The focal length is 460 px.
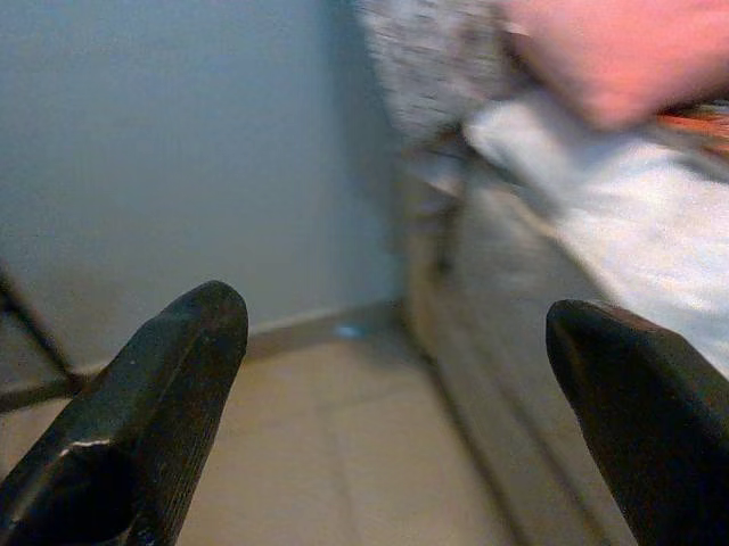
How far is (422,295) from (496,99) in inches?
16.53

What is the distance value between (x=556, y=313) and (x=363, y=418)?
86.3 cm

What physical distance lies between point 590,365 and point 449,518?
81.6cm

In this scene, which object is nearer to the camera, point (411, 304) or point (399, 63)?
point (399, 63)

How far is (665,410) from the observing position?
0.067m

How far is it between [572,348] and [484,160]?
550 mm

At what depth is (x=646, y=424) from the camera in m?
0.071

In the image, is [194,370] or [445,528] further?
[445,528]

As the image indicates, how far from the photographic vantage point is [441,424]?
2.922ft

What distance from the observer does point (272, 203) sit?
0.870 meters

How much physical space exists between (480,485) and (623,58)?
69.3cm

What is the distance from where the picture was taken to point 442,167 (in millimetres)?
671

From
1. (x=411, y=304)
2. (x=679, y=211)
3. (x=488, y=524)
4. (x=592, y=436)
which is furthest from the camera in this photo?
(x=411, y=304)

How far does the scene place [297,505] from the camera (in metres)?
0.817

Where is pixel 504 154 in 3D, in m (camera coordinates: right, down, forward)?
(0.169, -0.141, 0.560)

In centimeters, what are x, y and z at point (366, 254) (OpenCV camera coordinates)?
(0.3, -3.4, 97.3)

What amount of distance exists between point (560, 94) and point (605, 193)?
0.116 m

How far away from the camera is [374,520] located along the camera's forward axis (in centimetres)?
79.3

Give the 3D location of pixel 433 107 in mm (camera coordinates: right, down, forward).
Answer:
(91, -215, 609)

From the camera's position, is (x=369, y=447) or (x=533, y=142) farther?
(x=369, y=447)

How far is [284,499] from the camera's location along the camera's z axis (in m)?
0.825

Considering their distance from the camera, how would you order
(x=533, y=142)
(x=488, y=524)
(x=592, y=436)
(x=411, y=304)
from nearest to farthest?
(x=592, y=436)
(x=533, y=142)
(x=488, y=524)
(x=411, y=304)

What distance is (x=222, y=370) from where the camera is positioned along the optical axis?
88mm
